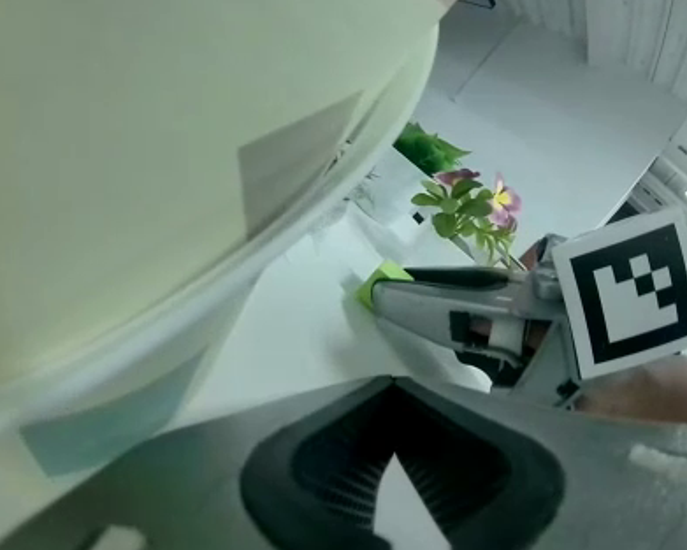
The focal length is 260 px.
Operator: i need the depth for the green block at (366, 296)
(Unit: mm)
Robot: 202 mm
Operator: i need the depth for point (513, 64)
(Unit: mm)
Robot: 1714 mm
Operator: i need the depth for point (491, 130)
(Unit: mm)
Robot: 1965 mm
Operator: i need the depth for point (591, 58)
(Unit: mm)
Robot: 1223 mm
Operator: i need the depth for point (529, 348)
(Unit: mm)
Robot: 120 mm
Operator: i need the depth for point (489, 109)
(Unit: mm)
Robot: 1945 mm
